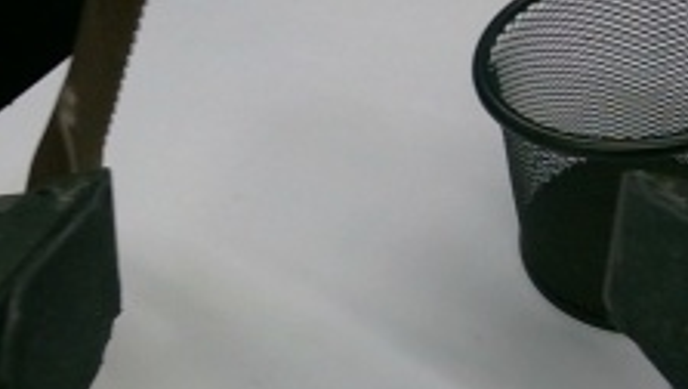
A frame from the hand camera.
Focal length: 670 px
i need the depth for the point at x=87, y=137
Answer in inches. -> Its depth is about 5.9 in.
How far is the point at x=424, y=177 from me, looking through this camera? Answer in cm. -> Roughly 32.1 cm from the viewpoint.
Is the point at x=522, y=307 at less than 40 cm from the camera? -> yes
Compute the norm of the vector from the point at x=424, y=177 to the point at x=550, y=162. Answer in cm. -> 12.8 cm
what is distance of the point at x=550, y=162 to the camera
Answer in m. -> Depth: 0.195 m.
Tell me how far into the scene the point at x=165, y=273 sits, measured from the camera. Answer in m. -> Around 0.329 m.
